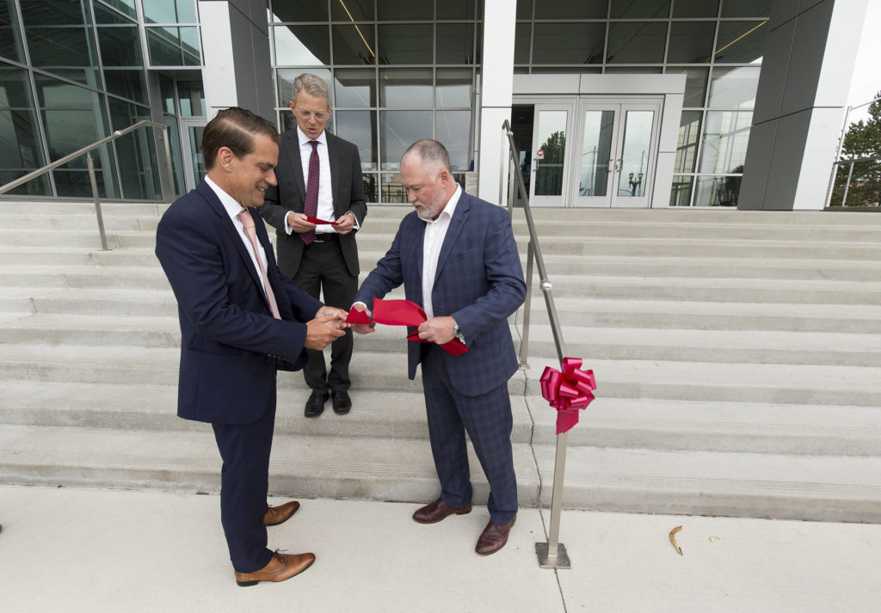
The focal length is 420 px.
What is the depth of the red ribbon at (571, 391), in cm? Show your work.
Opposite edges: (565, 357), (565, 433)
Actual size ≈ 31.6 cm
Apparent size = 433 - 357 = 76 px
Depth = focal length × actual size / apparent size = 420 × 31.6 / 76 = 174.6 cm
